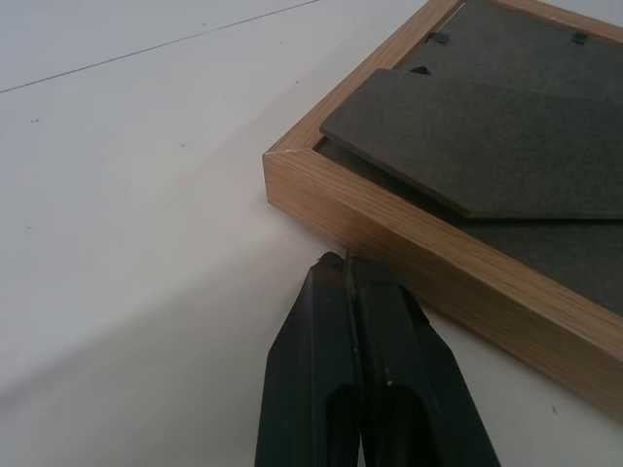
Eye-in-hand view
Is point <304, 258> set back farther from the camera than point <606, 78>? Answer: no
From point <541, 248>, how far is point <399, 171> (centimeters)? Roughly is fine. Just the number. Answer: 4
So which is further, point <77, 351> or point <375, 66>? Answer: point <375, 66>
